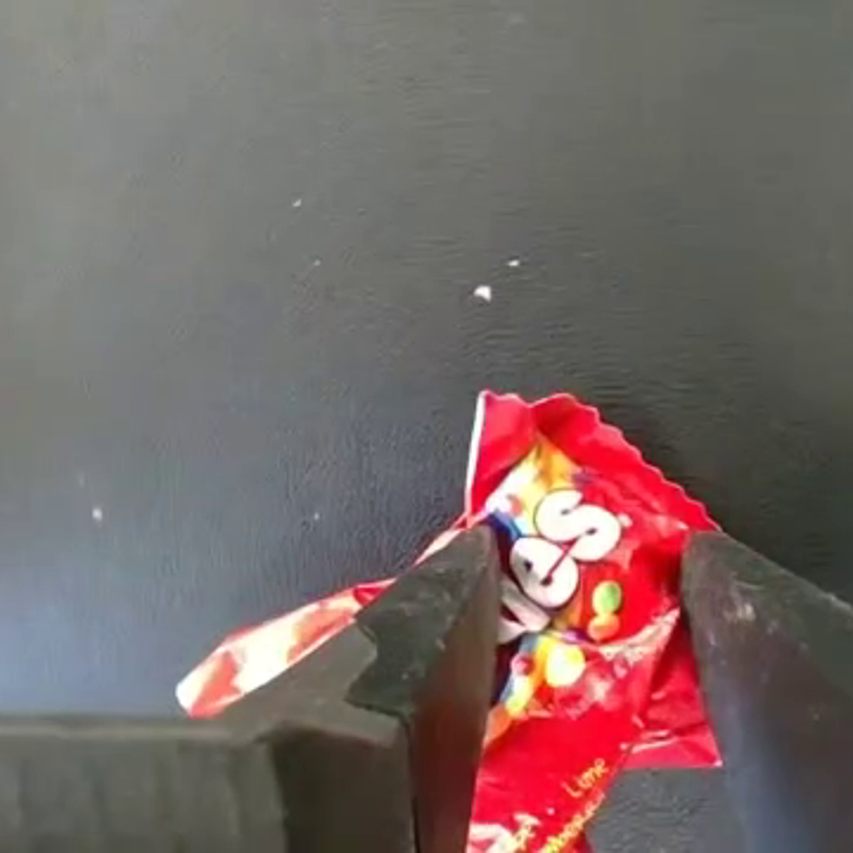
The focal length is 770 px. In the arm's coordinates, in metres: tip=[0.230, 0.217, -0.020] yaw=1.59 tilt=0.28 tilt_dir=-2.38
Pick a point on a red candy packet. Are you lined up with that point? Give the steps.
Red candy packet: at (593, 714)
Where the gripper would land: (604, 566)
Error right in the picture ≈ 0.000 m
Error up in the picture ≈ -0.014 m
Picture right, in the arm's axes = (cos(yaw), sin(yaw)) = (cos(1.59), sin(1.59)) = (-0.019, 1.000)
Picture up, in the arm's axes = (-sin(yaw), cos(yaw)) = (-1.000, -0.019)
Move = error right · picture right + error up · picture up = 0.000 · (-0.019, 1.000) + (-0.014) · (-1.000, -0.019) = (0.014, 0.000) m
Goal = tip + move = (0.230, 0.217) + (0.014, 0.000) = (0.244, 0.217) m
Length of the move = √(0.014² + 0.000²) = 0.014 m
Lined up (within 0.02 m)? 0.014 < 0.02, so yes
